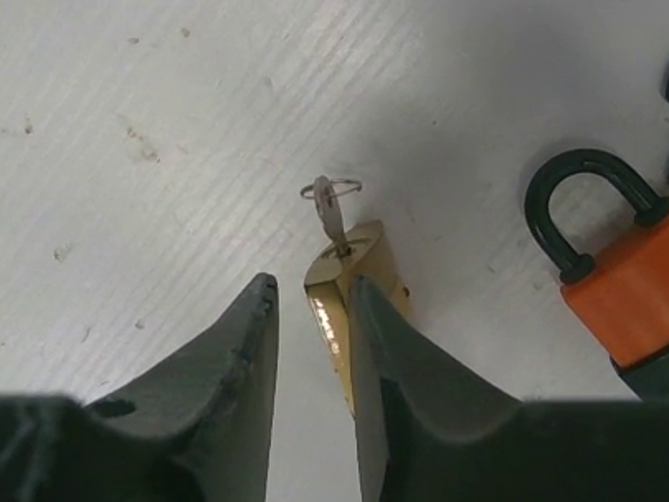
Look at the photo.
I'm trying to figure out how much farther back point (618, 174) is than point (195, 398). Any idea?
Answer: I'd say 9.5 cm.
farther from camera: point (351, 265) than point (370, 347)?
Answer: yes
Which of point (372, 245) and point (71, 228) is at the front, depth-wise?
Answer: I'd say point (372, 245).
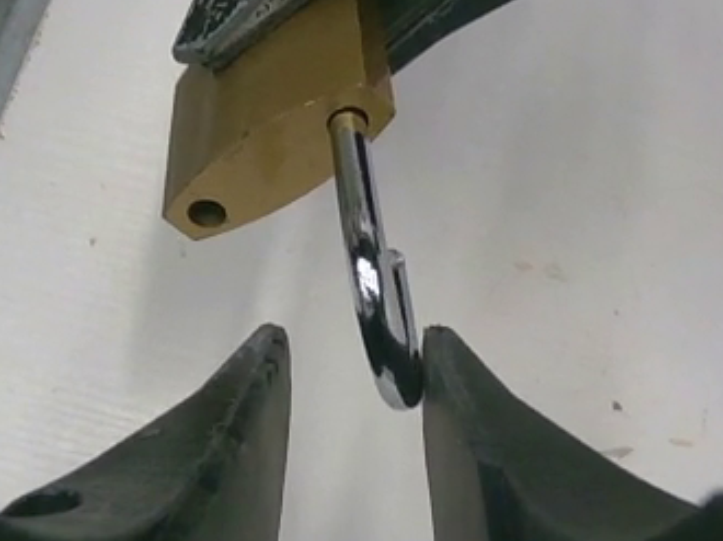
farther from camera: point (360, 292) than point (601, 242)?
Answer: no
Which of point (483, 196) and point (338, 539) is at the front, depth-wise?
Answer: I'd say point (338, 539).
